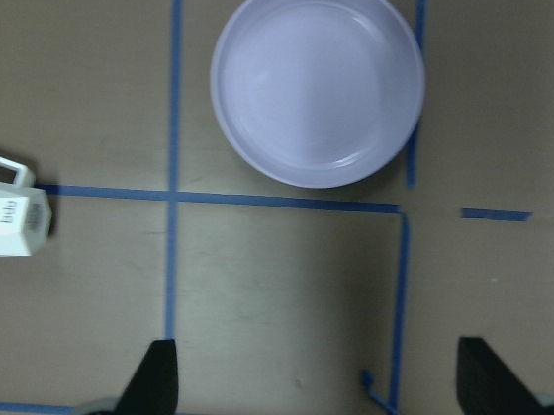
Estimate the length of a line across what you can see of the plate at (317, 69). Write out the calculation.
Actual size: about 20.2 cm
Opposite edges: (211, 81), (423, 81)
Apparent size = 423 - 211 = 212 px
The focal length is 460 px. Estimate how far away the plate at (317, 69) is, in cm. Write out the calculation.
Depth = focal length * actual size / apparent size = 460 * 20.2 / 212 = 43.8 cm
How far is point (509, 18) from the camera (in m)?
0.46
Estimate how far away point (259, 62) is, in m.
0.45
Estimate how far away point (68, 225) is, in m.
0.47
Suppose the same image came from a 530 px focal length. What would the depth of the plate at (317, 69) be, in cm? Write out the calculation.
Depth = focal length * actual size / apparent size = 530 * 20.2 / 212 = 50.5 cm
